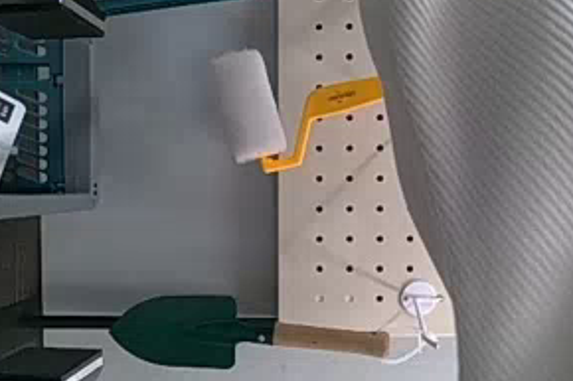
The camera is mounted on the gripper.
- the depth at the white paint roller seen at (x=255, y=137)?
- 31.9 centimetres or so.
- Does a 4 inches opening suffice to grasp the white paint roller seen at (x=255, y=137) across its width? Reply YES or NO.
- YES
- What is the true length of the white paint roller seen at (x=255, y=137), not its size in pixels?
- It's 8.3 centimetres long.
